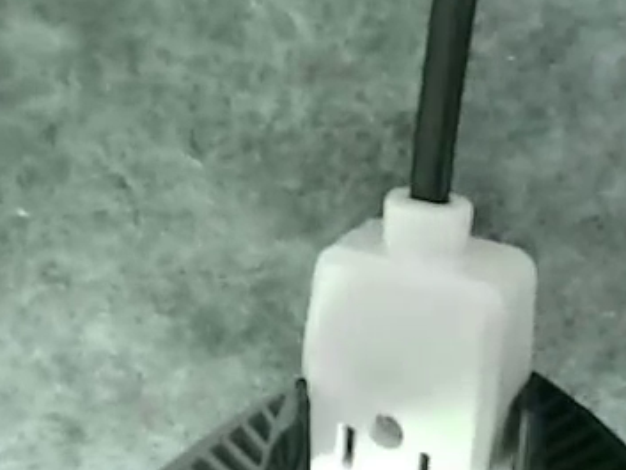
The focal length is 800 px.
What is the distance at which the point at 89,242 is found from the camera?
120 mm

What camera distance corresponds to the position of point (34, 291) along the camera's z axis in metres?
0.12

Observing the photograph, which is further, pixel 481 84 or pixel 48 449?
pixel 48 449

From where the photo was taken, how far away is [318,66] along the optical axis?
111mm

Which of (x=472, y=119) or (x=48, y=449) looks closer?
(x=472, y=119)

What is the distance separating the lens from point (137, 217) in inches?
4.68

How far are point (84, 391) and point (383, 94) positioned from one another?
66mm

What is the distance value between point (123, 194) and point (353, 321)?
3.8 centimetres

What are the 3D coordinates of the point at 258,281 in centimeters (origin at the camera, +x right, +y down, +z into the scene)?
(-0.8, 0.7, 12.3)

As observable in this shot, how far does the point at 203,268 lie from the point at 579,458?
0.06m

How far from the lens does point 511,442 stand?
0.12m

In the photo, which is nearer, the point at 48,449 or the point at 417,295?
the point at 417,295

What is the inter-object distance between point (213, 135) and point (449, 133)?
3.4cm

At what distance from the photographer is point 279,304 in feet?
0.41

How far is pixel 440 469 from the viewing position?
0.11m

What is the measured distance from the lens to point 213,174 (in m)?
0.12

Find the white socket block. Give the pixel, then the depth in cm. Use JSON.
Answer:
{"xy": [414, 391], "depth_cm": 10.7}

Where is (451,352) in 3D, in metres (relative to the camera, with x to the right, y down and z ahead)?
(0.018, 0.015, 0.103)
